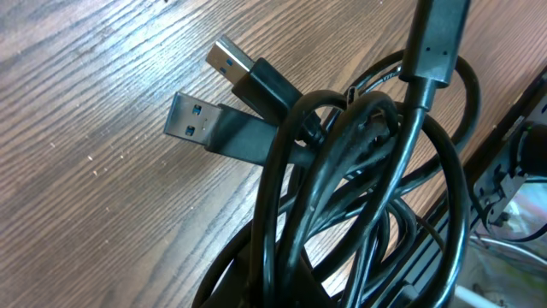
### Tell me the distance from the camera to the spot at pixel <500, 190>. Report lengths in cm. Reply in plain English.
The distance between the camera and the spot at pixel <500, 190> comes out to 32.6 cm.

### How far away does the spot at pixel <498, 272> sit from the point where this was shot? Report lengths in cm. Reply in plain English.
The estimated depth of the spot at pixel <498, 272> from the camera is 175.2 cm.

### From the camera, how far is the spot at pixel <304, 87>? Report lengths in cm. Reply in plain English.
The camera is separated from the spot at pixel <304, 87> by 24.6 cm.

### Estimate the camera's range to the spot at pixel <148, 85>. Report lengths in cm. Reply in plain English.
Looking through the camera, the spot at pixel <148, 85> is about 19.8 cm away.

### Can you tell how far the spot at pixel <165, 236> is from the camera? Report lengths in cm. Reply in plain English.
The photo places the spot at pixel <165, 236> at a depth of 21.6 cm.

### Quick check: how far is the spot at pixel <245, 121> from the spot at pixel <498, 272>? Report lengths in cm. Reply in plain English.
As the crow flies, the spot at pixel <245, 121> to the spot at pixel <498, 272> is 233.2 cm.

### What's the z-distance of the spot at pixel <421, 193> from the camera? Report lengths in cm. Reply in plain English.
The spot at pixel <421, 193> lies at roughly 31.9 cm from the camera.

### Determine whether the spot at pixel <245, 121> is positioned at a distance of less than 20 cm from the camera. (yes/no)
yes

